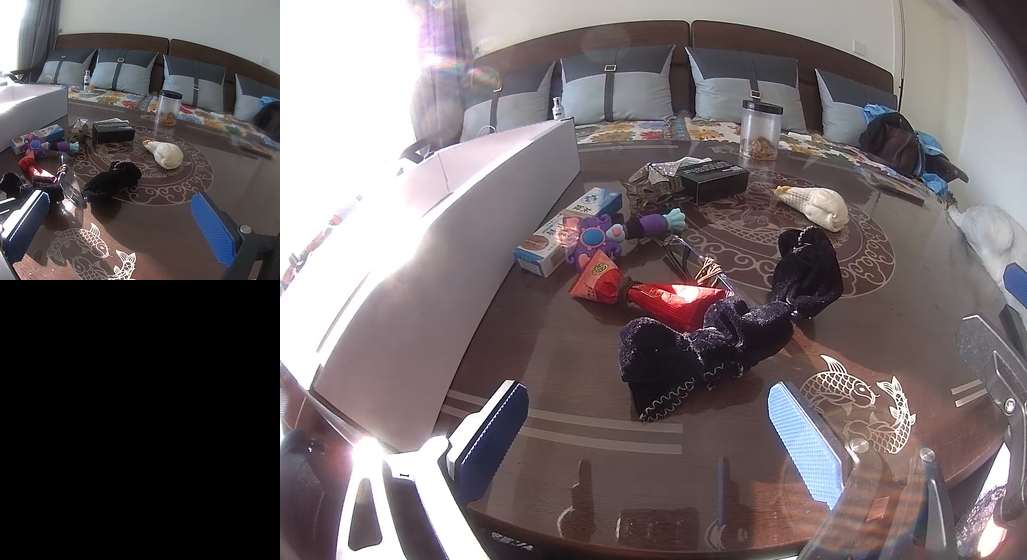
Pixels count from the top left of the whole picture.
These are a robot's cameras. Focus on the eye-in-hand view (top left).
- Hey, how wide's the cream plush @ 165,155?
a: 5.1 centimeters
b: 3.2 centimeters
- a
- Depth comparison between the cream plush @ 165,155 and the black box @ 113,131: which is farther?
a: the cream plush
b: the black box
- b
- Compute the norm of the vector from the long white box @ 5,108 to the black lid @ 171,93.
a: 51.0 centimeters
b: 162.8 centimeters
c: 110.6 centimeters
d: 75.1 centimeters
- a
